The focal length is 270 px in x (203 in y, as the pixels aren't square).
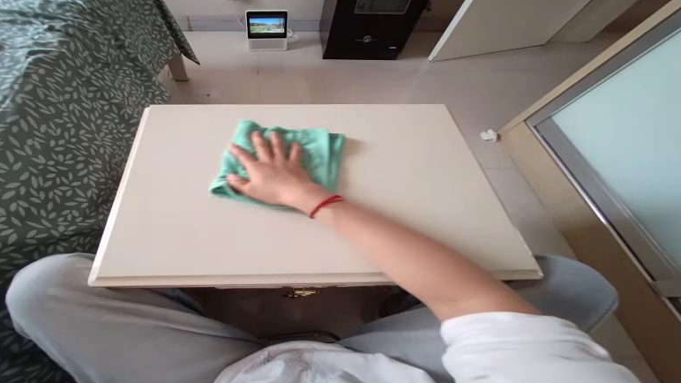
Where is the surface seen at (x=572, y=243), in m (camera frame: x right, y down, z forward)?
(0.883, 0.280, 1.338)

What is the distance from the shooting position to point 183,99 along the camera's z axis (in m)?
1.225

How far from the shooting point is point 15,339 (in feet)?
0.862

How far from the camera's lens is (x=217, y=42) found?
4.536ft

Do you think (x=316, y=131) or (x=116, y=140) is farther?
(x=116, y=140)

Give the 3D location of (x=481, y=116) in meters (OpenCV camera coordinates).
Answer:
(0.947, -0.691, 2.318)

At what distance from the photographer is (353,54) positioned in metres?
1.559

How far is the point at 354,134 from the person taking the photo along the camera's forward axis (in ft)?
1.583

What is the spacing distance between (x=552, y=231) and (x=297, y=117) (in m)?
1.365

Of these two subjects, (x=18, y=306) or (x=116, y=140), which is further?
(x=116, y=140)

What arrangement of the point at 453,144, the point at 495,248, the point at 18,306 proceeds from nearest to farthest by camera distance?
the point at 18,306, the point at 495,248, the point at 453,144

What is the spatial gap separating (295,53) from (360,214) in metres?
1.578

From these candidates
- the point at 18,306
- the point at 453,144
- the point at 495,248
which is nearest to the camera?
the point at 18,306

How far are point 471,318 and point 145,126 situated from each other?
21.00 inches

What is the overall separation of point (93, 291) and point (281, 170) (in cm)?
31.1

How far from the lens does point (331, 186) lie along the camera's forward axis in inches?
15.48

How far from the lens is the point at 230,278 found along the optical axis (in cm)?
29.5

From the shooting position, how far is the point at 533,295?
1.377 feet

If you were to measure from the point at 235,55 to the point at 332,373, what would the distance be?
67.03 inches

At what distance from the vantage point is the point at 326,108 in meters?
0.517

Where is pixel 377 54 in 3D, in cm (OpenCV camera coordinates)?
(16.5, -94.1, 159.5)

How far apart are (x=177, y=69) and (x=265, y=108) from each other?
106.7 centimetres

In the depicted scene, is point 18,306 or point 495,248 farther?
point 495,248
